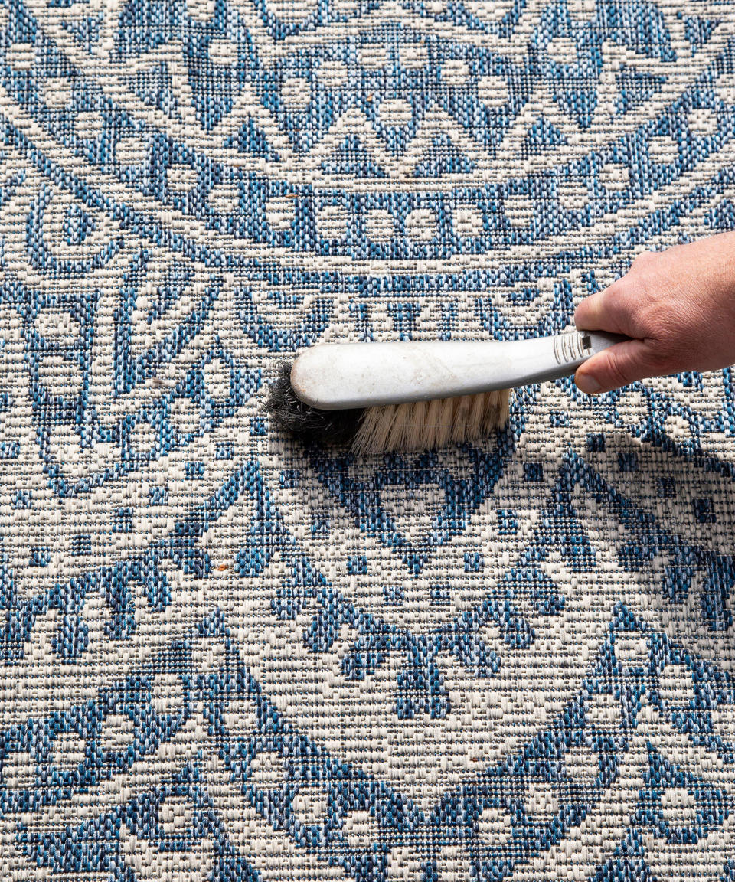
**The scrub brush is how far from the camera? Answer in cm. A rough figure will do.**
79 centimeters.

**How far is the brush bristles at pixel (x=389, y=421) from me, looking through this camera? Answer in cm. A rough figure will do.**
81 centimeters.

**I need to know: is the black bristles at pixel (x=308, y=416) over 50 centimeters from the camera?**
Yes.

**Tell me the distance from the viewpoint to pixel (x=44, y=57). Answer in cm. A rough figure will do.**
87 centimeters.

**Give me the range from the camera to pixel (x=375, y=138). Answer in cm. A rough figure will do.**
86 centimeters.

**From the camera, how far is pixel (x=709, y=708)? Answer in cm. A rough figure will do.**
79 centimeters.

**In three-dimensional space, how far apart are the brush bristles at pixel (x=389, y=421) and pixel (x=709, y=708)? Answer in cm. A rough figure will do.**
29 centimeters.

